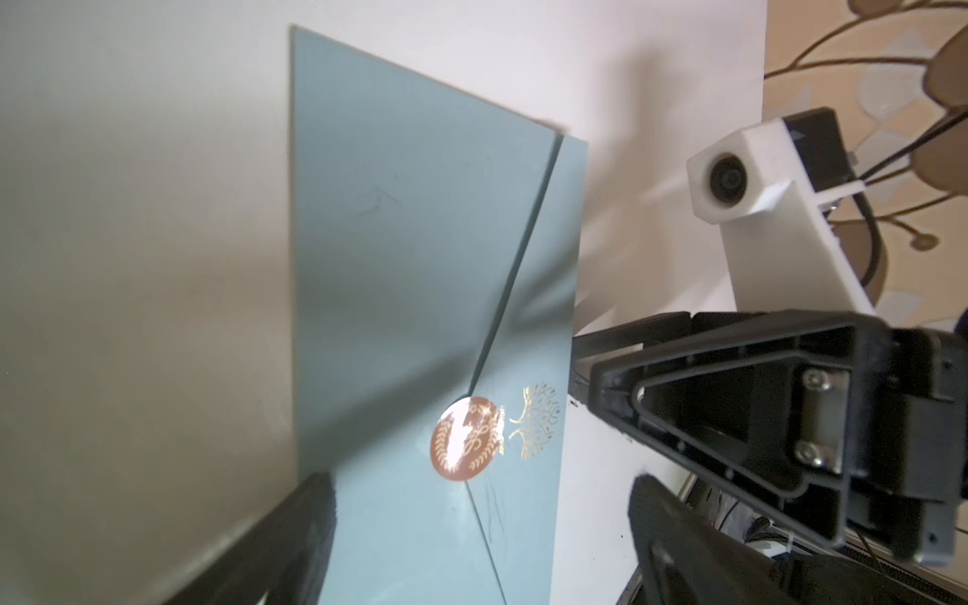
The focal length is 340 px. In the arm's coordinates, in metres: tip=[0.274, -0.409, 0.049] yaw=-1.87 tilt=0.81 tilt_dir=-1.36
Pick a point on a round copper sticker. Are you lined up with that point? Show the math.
Round copper sticker: pixel (468, 439)
Where the gripper would land if it went straight down: (429, 454)
Error right in the image ≈ 0.017 m
Error up in the image ≈ 0.000 m
Image right, in the arm's axes = (cos(yaw), sin(yaw)) = (cos(-1.87), sin(-1.87)) = (-0.295, -0.956)
Image up, in the arm's axes = (-sin(yaw), cos(yaw)) = (0.956, -0.295)
Move = error right · image right + error up · image up = 0.017 · (-0.295, -0.956) + 0.000 · (0.956, -0.295) = (-0.005, -0.016) m
New position = tip + move = (0.274, -0.409) + (-0.005, -0.016) = (0.269, -0.425) m
Length of the move = √((-0.005)² + (-0.016)²) = 0.017 m
Lined up (within 0.02 m)? 0.017 < 0.02, so yes
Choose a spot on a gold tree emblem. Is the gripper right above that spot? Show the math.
Gold tree emblem: pixel (537, 421)
Where the gripper would land if it went straight down: (429, 454)
Error right in the image ≈ 0.056 m
Error up in the image ≈ -0.006 m (measured parallel to the ground, though from here the point appears above the landing spot)
Image right, in the arm's axes = (cos(yaw), sin(yaw)) = (cos(-1.87), sin(-1.87)) = (-0.295, -0.956)
Image up, in the arm's axes = (-sin(yaw), cos(yaw)) = (0.956, -0.295)
Move = error right · image right + error up · image up = 0.056 · (-0.295, -0.956) + (-0.006) · (0.956, -0.295) = (-0.022, -0.052) m
New position = tip + move = (0.274, -0.409) + (-0.022, -0.052) = (0.252, -0.461) m
Length of the move = √((-0.022)² + (-0.052)²) = 0.056 m
Lined up (within 0.02 m)? 0.056 ≥ 0.02, so no
